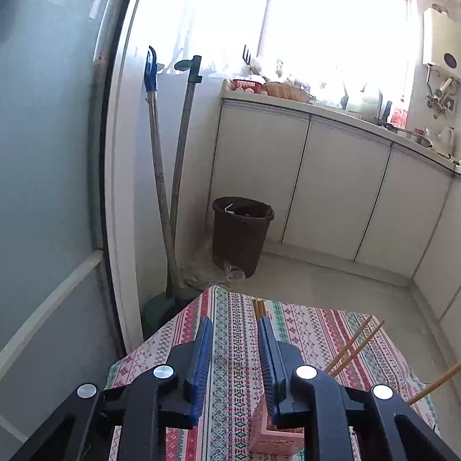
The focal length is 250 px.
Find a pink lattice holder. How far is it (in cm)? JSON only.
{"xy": [265, 439], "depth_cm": 24.6}
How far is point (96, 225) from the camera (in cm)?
30.0
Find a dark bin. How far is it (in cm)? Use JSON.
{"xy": [242, 227], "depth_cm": 96.2}
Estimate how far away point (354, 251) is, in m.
1.215
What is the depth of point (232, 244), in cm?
101.1
